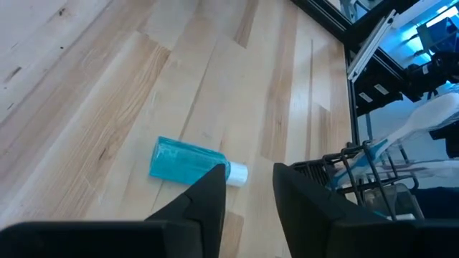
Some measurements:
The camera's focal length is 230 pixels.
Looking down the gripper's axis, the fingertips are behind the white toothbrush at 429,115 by 0.050 meters.
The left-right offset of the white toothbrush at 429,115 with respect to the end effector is 0.121 meters right.
